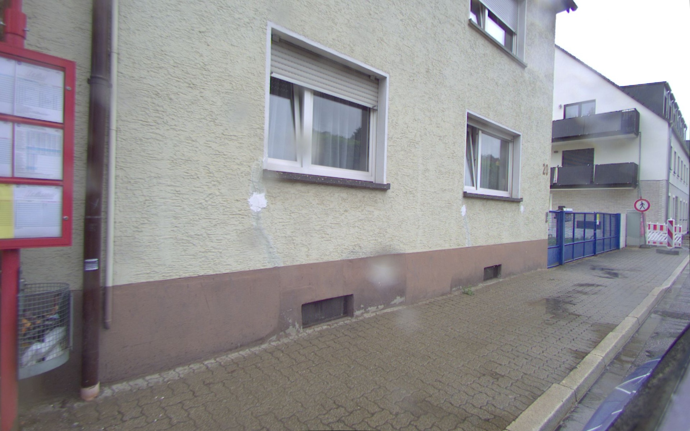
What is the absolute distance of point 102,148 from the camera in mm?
2561

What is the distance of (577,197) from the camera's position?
22.7m

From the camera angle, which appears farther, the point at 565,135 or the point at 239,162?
the point at 565,135

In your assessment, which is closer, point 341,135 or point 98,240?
point 98,240

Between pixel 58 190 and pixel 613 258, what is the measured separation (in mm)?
14281

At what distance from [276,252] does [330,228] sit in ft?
2.48

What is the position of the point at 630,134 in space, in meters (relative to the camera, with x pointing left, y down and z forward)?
(-16.69, -4.25, 20.53)

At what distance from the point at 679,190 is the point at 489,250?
24948 millimetres

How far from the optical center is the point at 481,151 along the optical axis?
6.89 m

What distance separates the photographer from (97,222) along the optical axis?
250cm

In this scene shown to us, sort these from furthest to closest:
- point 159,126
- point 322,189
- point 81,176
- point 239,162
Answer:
point 322,189 → point 239,162 → point 159,126 → point 81,176

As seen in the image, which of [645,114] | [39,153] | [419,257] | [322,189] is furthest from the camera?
[645,114]

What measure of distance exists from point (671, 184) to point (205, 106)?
83.9 ft

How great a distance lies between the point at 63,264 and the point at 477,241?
19.5 ft

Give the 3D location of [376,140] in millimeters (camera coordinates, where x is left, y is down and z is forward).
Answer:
(-485, -932, 4860)

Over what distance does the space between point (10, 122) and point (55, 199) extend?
0.45m

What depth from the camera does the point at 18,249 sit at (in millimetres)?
1977

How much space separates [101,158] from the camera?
2461mm

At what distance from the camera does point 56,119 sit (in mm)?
2105

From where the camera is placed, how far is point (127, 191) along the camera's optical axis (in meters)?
2.69

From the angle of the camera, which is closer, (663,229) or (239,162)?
(239,162)

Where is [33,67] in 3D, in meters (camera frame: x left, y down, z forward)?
(1.73, -0.78, 2.01)

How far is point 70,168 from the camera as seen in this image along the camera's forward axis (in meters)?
2.46
